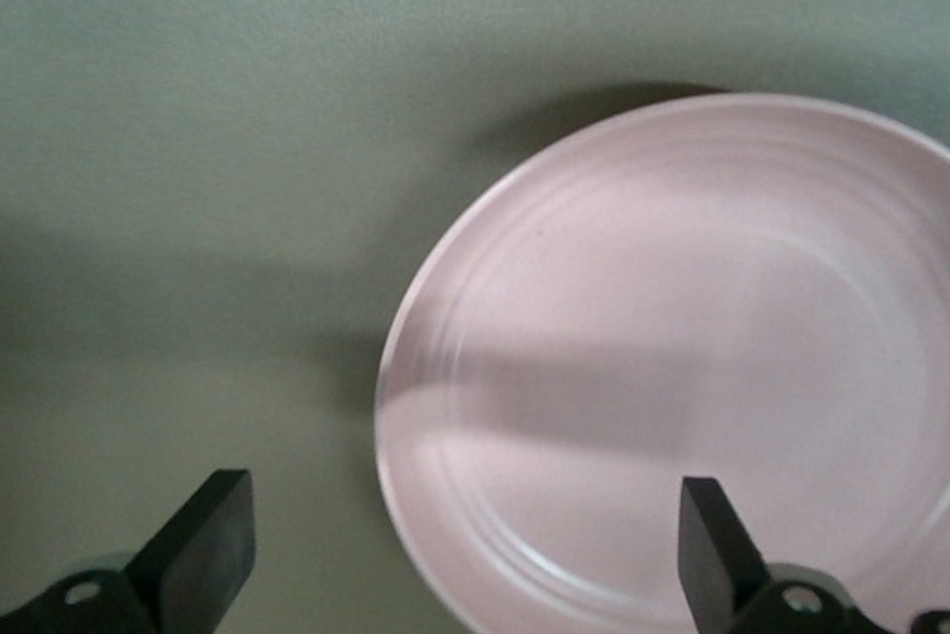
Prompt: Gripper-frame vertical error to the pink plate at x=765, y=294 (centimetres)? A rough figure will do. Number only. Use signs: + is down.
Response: -4

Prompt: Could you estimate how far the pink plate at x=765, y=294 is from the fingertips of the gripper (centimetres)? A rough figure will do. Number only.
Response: 11

